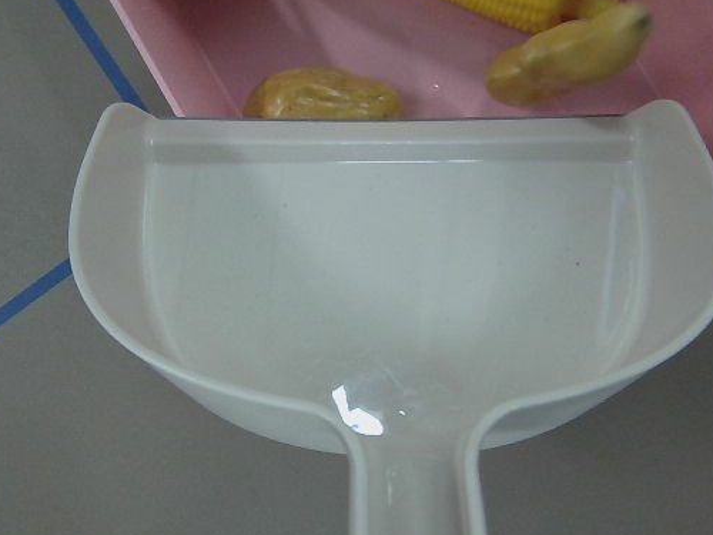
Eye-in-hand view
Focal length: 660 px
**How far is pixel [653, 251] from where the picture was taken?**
About 0.228 metres.

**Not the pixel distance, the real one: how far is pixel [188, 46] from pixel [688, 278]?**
About 0.316 metres.

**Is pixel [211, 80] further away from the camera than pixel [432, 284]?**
Yes.

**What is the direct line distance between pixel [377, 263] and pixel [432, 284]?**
About 0.022 metres.

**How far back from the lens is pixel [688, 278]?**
About 0.210 metres.

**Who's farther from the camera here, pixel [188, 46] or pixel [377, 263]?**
Pixel [188, 46].

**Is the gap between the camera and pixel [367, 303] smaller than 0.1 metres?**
No.

